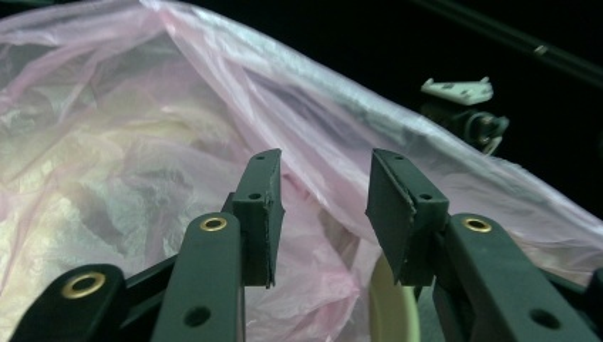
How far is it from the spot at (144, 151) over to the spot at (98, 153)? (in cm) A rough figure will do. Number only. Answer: 3
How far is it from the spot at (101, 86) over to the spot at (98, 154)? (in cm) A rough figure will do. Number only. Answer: 4
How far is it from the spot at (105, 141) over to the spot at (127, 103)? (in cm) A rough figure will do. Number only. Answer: 3
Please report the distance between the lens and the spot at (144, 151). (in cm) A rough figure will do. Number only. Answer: 18
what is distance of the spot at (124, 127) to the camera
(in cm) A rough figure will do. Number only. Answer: 19
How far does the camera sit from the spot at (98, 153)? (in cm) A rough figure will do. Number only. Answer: 18
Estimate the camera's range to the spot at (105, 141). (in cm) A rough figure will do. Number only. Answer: 19
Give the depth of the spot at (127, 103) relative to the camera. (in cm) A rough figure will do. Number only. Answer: 19
